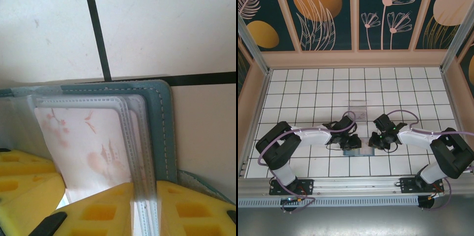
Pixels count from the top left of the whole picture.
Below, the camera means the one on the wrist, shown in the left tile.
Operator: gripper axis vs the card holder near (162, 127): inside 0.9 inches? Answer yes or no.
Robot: No
